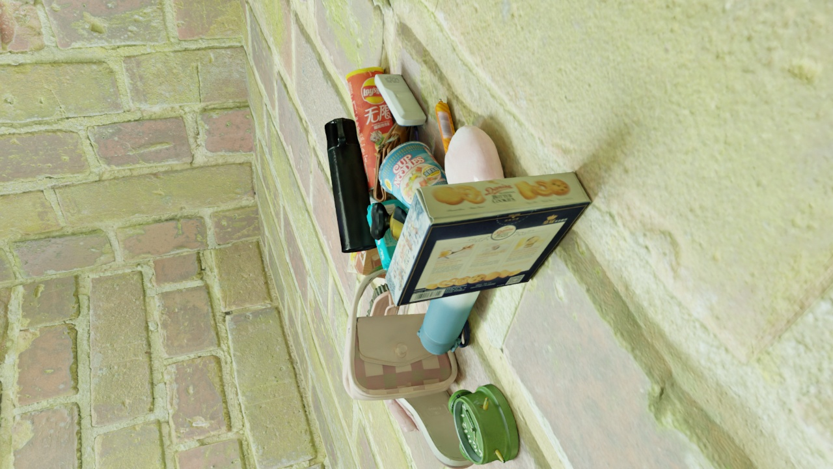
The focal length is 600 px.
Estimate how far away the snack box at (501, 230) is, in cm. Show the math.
Edges: (397, 240), (586, 208)
True span across the line of sight: about 21.2 cm
Span in pixels = sqrt((586 - 397)^2 + (240 - 208)^2) = 192 px
Depth = focal length * true span / span in pixels = 600 * 21.2 / 192 = 66.2 cm
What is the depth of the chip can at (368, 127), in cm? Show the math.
Edges: (351, 71), (373, 186)
True span across the line of sight: about 21.5 cm
Span in pixels = sqrt((373 - 351)^2 + (186 - 71)^2) = 117 px
Depth = focal length * true span / span in pixels = 600 * 21.5 / 117 = 110.3 cm
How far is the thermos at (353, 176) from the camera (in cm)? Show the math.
Edges: (341, 117), (359, 251)
True span across the line of sight: about 24.7 cm
Span in pixels = sqrt((359 - 341)^2 + (251 - 117)^2) = 135 px
Depth = focal length * true span / span in pixels = 600 * 24.7 / 135 = 109.8 cm
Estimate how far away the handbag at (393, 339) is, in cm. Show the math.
Edges: (382, 269), (382, 400)
True span across the line of sight: about 23.0 cm
Span in pixels = 400 - 269 = 131 px
Depth = focal length * true span / span in pixels = 600 * 23.0 / 131 = 105.3 cm
